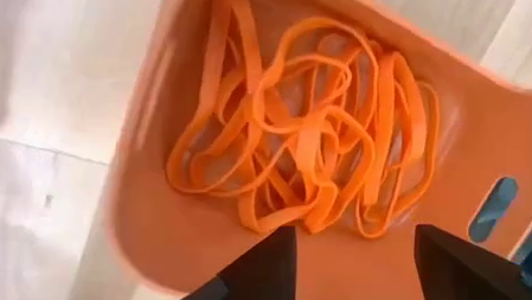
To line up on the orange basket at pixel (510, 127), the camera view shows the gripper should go up.
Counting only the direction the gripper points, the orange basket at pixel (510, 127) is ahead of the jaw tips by 65 millimeters.
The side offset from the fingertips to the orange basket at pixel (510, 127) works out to 71 millimeters right.
